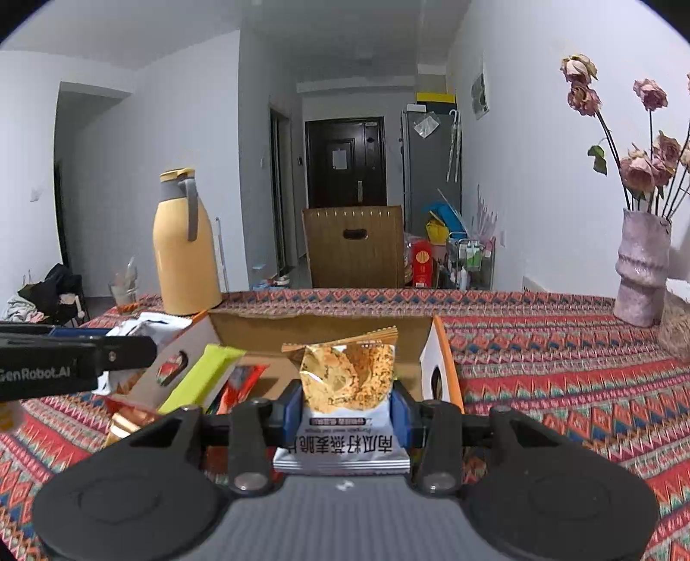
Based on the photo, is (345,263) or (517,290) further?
(517,290)

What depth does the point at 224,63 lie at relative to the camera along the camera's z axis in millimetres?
2156

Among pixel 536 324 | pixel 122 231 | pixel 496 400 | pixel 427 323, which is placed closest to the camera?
pixel 496 400

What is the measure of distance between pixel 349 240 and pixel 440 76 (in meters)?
3.167

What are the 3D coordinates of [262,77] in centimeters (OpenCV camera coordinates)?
(-91.5, -255.0, 273.0)

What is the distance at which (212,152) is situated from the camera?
8.217 ft

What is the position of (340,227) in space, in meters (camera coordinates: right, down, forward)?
(-0.024, -0.329, 1.222)

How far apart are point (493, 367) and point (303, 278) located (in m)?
3.402

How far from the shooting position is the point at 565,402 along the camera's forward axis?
308mm

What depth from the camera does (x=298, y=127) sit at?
4099mm

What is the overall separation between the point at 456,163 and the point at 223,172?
2.191 m

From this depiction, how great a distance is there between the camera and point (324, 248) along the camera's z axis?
1.215 m

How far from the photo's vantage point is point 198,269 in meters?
0.622

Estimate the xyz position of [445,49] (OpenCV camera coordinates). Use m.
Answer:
(1.036, -2.753, 2.411)

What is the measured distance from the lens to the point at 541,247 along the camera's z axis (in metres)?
1.246

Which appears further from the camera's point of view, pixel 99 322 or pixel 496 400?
pixel 99 322

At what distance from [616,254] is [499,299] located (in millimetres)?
504

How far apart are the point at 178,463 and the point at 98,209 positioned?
4132 mm

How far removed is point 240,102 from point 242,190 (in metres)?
0.872

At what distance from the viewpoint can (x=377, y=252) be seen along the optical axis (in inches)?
48.72

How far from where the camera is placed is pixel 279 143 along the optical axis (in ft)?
11.860

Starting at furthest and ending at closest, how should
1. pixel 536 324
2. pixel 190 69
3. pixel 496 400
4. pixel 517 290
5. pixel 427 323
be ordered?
pixel 190 69 → pixel 517 290 → pixel 536 324 → pixel 427 323 → pixel 496 400

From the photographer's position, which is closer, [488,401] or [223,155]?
[488,401]
